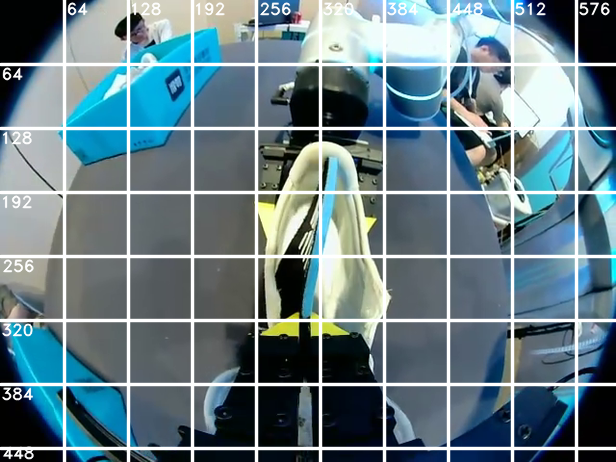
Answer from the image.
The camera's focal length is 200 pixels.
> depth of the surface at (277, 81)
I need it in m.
0.361 m
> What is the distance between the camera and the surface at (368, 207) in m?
0.192 m
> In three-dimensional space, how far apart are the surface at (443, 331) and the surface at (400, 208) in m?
0.184 m
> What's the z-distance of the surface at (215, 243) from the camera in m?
0.221 m
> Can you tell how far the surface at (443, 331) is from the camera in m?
0.205 m
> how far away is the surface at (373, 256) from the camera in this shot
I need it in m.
0.234 m
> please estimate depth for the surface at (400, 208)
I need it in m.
0.264 m
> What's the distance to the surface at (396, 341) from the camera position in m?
0.199 m
